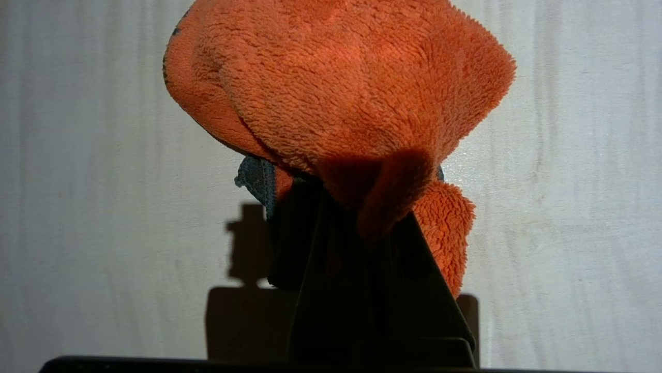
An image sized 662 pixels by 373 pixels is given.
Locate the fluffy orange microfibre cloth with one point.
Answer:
(341, 88)

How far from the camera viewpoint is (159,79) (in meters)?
0.147

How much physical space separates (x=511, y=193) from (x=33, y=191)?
0.685 feet

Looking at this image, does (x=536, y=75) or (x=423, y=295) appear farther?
(x=536, y=75)

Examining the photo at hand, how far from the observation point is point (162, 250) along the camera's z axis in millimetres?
146

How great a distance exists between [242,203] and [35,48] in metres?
0.115

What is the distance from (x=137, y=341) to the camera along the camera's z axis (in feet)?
0.485

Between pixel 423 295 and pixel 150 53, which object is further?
pixel 150 53

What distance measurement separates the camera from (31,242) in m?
0.146

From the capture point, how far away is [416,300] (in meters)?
0.079

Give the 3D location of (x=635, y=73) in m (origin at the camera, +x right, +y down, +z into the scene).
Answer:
(0.132, -0.052, 0.146)

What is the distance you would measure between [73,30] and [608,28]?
23.5 cm

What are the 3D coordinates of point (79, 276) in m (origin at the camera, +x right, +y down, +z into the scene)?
(-0.111, 0.037, 0.146)

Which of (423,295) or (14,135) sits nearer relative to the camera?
(423,295)

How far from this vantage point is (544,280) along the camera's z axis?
0.473 ft

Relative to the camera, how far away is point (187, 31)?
124 millimetres

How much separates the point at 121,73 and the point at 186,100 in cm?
4.6

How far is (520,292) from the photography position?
5.67 inches
